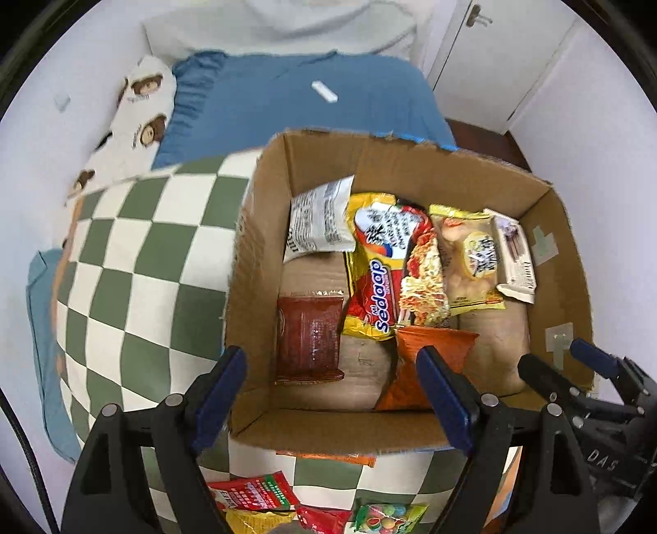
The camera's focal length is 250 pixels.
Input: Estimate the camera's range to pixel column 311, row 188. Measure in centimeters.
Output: Around 26.4 cm.
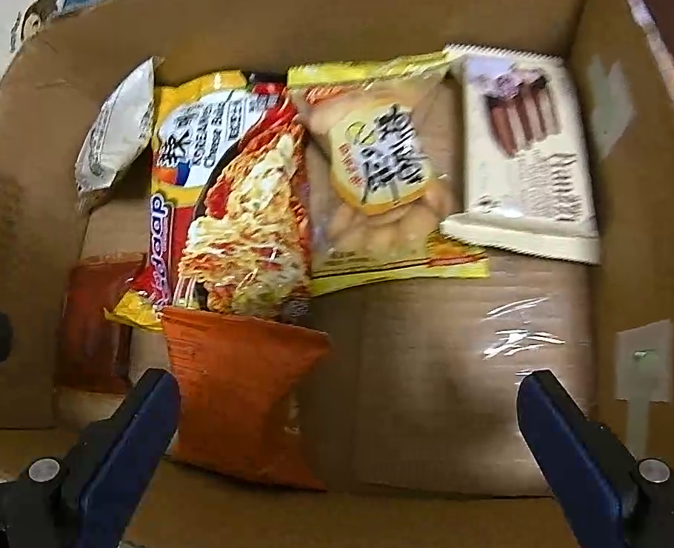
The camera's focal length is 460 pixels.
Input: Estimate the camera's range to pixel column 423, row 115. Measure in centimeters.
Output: Around 21.1 cm.
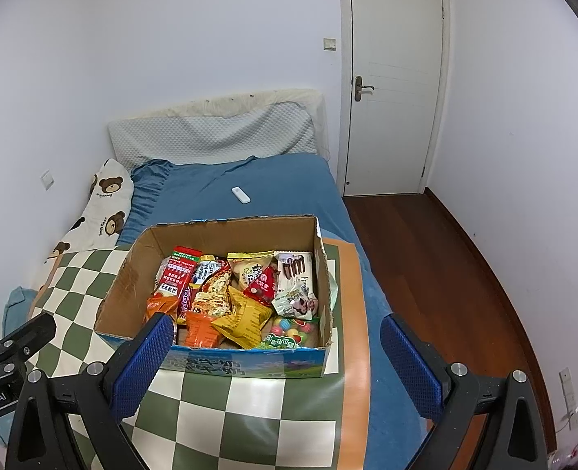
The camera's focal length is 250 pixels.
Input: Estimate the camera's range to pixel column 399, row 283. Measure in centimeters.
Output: Around 142.9 cm.
